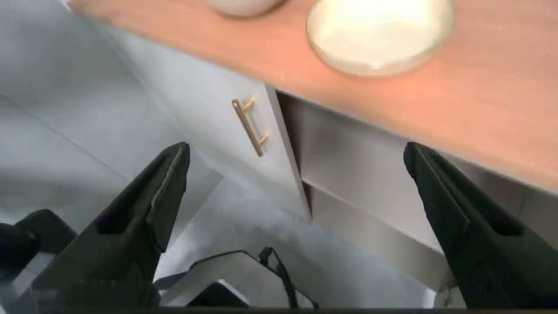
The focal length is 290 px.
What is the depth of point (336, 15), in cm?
33.5
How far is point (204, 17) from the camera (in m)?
0.432
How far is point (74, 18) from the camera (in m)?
0.532
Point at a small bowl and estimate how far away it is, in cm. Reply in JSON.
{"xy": [375, 37], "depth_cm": 32.6}
